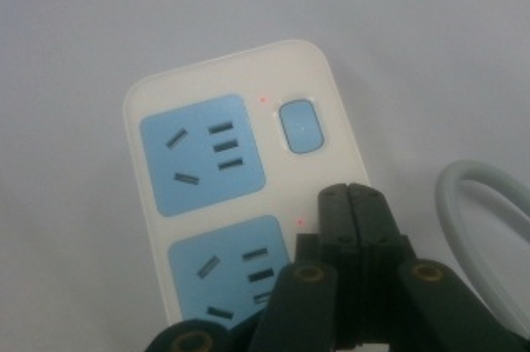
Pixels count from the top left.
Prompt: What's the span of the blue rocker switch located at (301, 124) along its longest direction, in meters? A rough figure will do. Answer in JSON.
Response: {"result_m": 0.02}

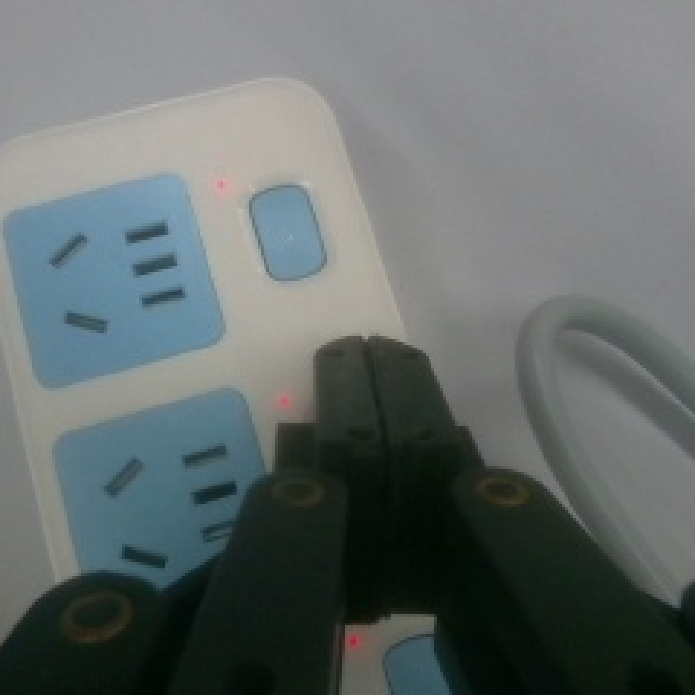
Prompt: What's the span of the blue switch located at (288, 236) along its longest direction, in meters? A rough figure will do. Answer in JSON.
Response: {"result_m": 0.02}

